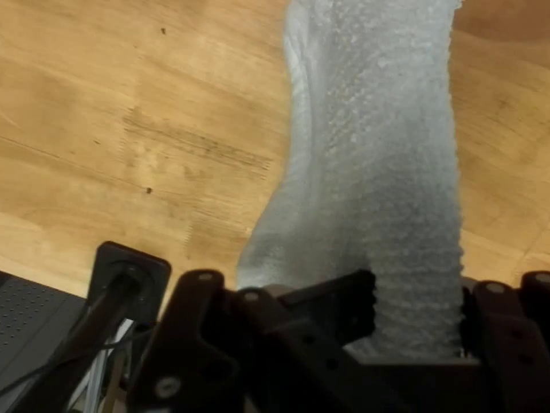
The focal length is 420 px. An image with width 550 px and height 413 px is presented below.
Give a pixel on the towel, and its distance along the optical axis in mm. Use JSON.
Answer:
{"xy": [380, 149], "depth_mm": 134}

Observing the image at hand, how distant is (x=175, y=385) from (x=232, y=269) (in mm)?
358

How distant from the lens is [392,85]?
131mm

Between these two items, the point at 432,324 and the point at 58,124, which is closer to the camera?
the point at 432,324

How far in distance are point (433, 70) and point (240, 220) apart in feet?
1.003

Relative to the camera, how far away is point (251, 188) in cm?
40.3

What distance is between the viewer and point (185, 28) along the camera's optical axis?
0.351 meters

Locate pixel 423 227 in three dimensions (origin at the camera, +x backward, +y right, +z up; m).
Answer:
(-0.127, 0.045, -0.006)

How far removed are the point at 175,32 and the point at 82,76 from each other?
92mm

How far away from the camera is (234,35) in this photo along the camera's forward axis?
1.149ft

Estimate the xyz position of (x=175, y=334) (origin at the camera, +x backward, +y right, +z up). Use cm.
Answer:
(-10.2, -2.4, -3.1)

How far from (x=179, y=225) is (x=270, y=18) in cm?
21.2

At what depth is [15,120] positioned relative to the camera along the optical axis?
0.394 meters

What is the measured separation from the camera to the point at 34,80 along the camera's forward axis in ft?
1.240

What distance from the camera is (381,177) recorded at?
133 millimetres

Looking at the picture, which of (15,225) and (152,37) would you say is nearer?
(152,37)

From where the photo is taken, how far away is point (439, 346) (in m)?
0.123

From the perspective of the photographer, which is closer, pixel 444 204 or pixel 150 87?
pixel 444 204
